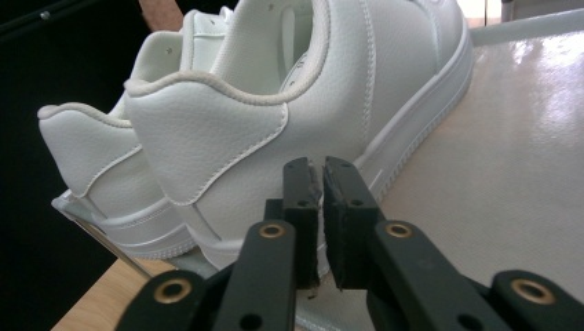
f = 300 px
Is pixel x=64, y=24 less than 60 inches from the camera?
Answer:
Yes
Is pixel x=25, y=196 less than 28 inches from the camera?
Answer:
No
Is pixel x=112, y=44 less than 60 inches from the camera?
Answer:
Yes
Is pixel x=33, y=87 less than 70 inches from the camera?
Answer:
Yes
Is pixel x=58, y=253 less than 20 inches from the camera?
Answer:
No
